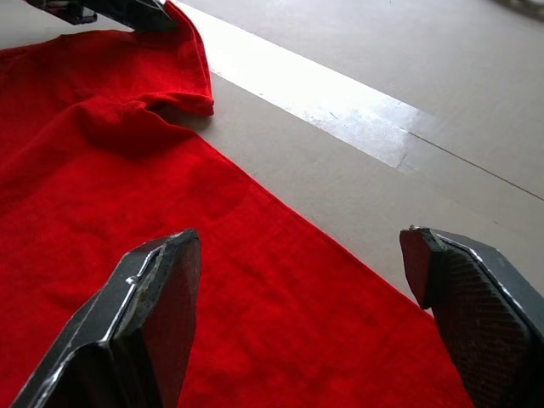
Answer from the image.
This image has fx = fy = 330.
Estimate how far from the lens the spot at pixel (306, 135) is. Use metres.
0.21 m
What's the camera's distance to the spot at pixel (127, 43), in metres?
0.26 m
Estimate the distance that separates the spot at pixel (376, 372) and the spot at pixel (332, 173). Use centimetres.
10 cm
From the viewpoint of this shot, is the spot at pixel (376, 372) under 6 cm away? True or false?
false
